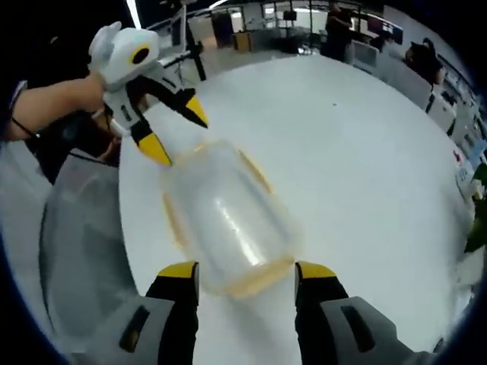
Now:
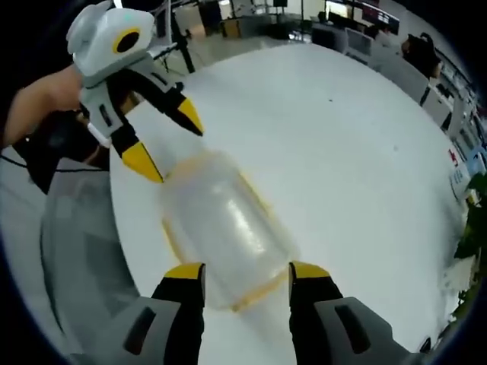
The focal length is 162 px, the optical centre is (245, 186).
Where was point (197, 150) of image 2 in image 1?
[203, 140]
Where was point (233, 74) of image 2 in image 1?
[244, 80]
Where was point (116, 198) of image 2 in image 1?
[121, 183]
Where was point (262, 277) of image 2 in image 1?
[262, 263]
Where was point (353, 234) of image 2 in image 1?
[358, 223]
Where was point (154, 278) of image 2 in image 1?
[147, 260]
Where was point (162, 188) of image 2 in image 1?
[170, 171]
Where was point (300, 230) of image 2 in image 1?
[303, 216]
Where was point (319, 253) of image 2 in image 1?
[323, 240]
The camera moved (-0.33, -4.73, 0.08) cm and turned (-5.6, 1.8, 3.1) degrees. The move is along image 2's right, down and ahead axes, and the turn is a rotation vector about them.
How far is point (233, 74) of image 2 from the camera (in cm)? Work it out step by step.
In image 1: (244, 80)
Lens distortion: too large to triangulate
Depth ≈ 45.2 cm
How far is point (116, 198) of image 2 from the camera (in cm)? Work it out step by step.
In image 1: (121, 183)
Lens distortion: too large to triangulate
Depth ≈ 28.3 cm
